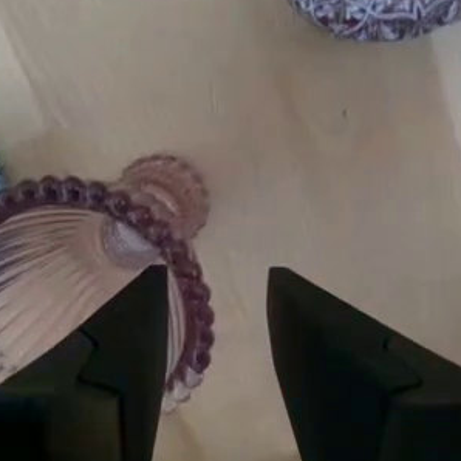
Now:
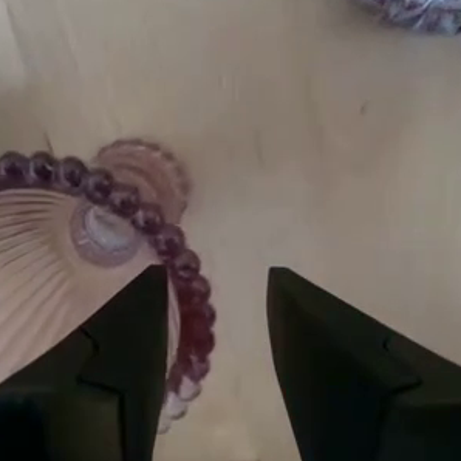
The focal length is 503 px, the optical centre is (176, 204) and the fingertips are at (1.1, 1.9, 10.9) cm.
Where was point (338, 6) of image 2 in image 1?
[304, 24]
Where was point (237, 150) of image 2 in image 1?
[241, 157]
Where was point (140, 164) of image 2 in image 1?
[159, 177]
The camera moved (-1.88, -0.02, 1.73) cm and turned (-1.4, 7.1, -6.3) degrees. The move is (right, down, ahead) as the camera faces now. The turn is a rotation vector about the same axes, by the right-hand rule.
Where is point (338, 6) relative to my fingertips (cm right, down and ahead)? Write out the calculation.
Match in image 1: (304, 24)
Lens distortion: small
With the camera's turn undone = (304, 24) rotated by (1.4, -7.1, 6.3) degrees = (259, 26)
Disparity in x = 259 - 338 = -79 px
Pixels from centre = 259 - 176 = 83 px
Depth = (focal length · move right - pixels from centre · move ahead) / disparity = (503 · (-1.88) - 83 · 1.73) / (-79) = (-945.64 - 143.59) / (-79) = -1089.23 / (-79) = 13.8 cm
Right of the camera = (x - centre x) · depth / focal length = (338 - 176) · 13.8 / 503 = 4.4 cm
Down from the camera = (y - centre y) · depth / focal length = (6 - 204) · 13.8 / 503 = -5.4 cm
Offset = (right, down, depth) - fingertips = (4.4, -5.4, 13.8) - (1.1, 1.9, 10.9) = (3.3, -7.3, 2.9) cm
Between the fingers? no
